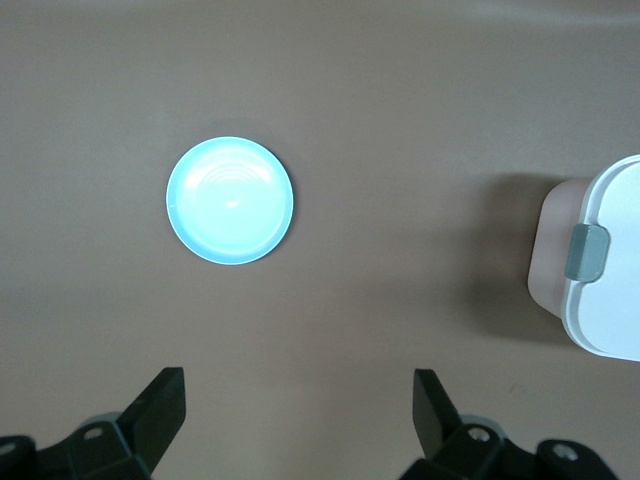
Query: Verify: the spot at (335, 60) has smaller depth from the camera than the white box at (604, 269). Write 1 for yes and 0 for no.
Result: 0
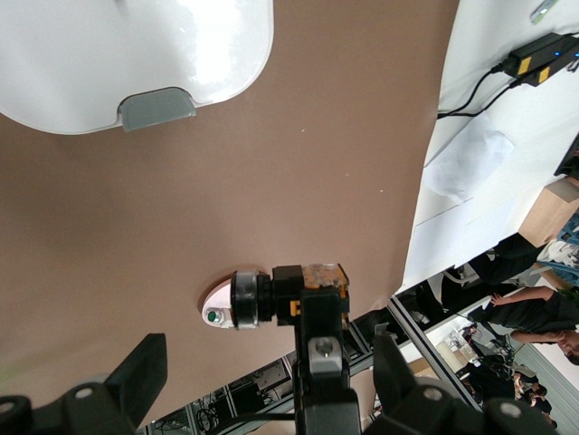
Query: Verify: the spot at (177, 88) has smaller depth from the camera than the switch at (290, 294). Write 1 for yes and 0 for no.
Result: 1
